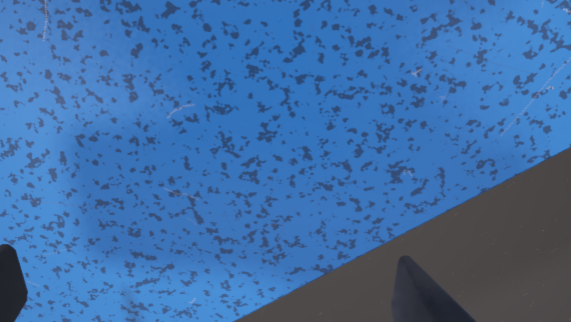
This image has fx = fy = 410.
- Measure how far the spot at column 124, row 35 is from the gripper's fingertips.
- 2.6 inches
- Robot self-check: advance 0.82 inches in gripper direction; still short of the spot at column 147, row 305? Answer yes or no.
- Yes
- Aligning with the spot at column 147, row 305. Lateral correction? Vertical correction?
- Left: 1.3 inches, down: 1.8 inches
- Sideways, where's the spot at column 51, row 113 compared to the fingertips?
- Left: 2.0 inches
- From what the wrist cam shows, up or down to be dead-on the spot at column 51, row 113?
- Up
